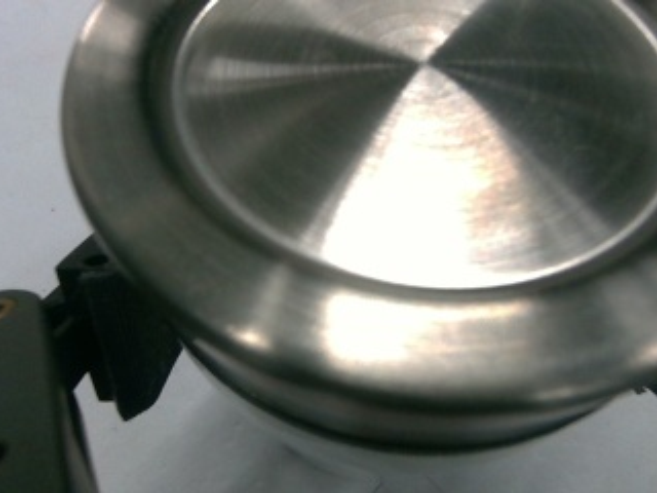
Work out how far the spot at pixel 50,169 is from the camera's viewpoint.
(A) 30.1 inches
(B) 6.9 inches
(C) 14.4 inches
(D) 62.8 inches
(B) 6.9 inches
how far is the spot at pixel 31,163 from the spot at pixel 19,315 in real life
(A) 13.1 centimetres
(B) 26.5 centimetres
(A) 13.1 centimetres
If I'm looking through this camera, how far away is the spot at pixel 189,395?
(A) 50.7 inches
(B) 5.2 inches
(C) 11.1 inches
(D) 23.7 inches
(B) 5.2 inches
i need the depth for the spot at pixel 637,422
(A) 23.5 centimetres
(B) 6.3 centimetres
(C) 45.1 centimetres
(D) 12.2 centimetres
(D) 12.2 centimetres
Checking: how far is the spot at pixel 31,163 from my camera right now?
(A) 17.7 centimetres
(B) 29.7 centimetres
(A) 17.7 centimetres
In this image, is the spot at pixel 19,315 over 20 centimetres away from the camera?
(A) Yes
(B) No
(B) No
